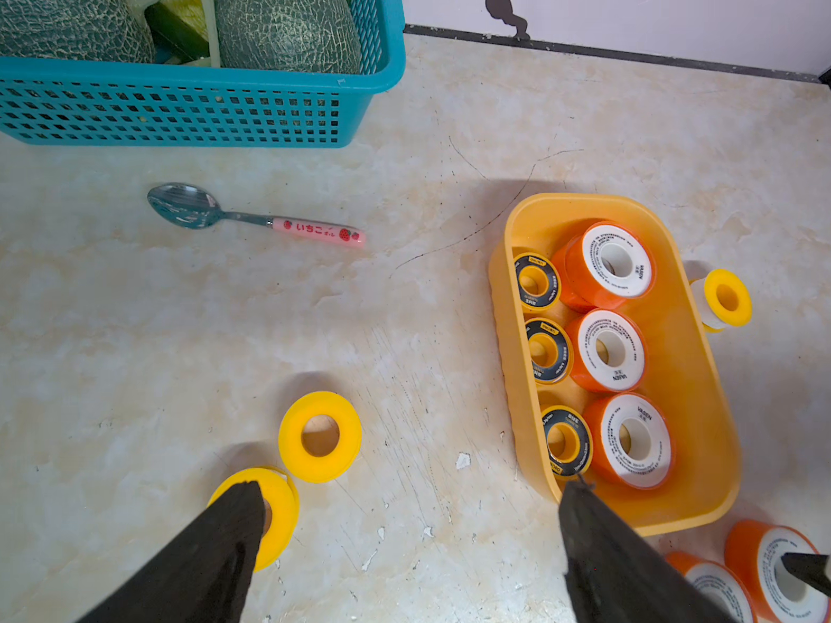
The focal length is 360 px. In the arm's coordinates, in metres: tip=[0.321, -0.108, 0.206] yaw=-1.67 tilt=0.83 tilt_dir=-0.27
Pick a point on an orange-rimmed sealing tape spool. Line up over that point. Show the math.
Orange-rimmed sealing tape spool: at (787, 601)
Where the gripper would land: (359, 464)
Error right in the image ≈ 0.331 m
Error up in the image ≈ -0.097 m
Image right, in the arm's axes = (cos(yaw), sin(yaw)) = (cos(-1.67), sin(-1.67)) = (-0.099, -0.995)
Image up, in the arm's axes = (-sin(yaw), cos(yaw)) = (0.995, -0.099)
Move = error right × image right + error up × image up = 0.331 × (-0.099, -0.995) + (-0.097) × (0.995, -0.099) = (-0.129, -0.320) m
Goal = tip + move = (0.321, -0.108) + (-0.129, -0.320) = (0.192, -0.428) m
Distance to move = √((-0.129)² + (-0.320)²) = 0.345 m
Lined up already (within 0.02 m)? 0.345 ≥ 0.02, so no
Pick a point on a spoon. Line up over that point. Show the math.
Spoon: at (178, 201)
Where the gripper would land: (359, 464)
Error right in the image ≈ -0.152 m
Error up in the image ≈ 0.187 m
Image right, in the arm's axes = (cos(yaw), sin(yaw)) = (cos(-1.67), sin(-1.67)) = (-0.099, -0.995)
Image up, in the arm's axes = (-sin(yaw), cos(yaw)) = (0.995, -0.099)
Move = error right × image right + error up × image up = -0.152 × (-0.099, -0.995) + 0.187 × (0.995, -0.099) = (0.201, 0.133) m
Goal = tip + move = (0.321, -0.108) + (0.201, 0.133) = (0.522, 0.025) m
Distance to move = √(0.201² + 0.133²) = 0.241 m
Lined up already (within 0.02 m)? 0.241 ≥ 0.02, so no
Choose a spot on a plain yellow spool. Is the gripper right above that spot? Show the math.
Plain yellow spool: at (316, 469)
Where the gripper would land: (359, 464)
Error right in the image ≈ -0.031 m
Error up in the image ≈ -0.001 m
Image right, in the arm's axes = (cos(yaw), sin(yaw)) = (cos(-1.67), sin(-1.67)) = (-0.099, -0.995)
Image up, in the arm's axes = (-sin(yaw), cos(yaw)) = (0.995, -0.099)
Move = error right × image right + error up × image up = -0.031 × (-0.099, -0.995) + (-0.001) × (0.995, -0.099) = (0.002, 0.031) m
Goal = tip + move = (0.321, -0.108) + (0.002, 0.031) = (0.323, -0.077) m
Distance to move = √(0.002² + 0.031²) = 0.031 m
Lined up (within 0.02 m)? 0.031 ≥ 0.02, so no
